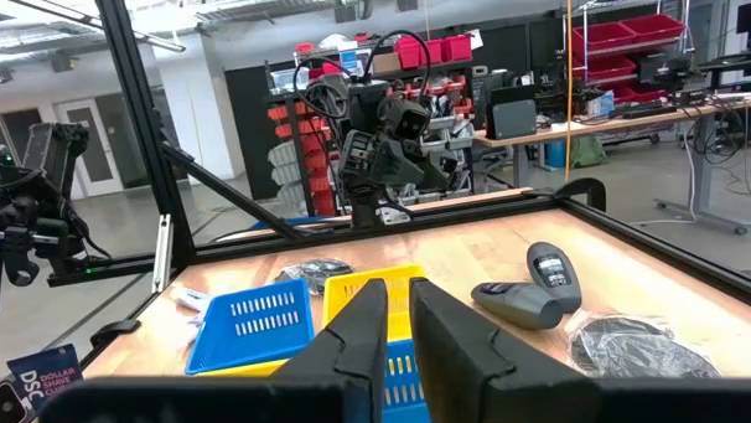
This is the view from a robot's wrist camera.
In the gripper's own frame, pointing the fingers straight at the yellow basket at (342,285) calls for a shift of 29 millimeters to the left and 180 millimeters down.
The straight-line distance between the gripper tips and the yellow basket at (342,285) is 377 millimeters.
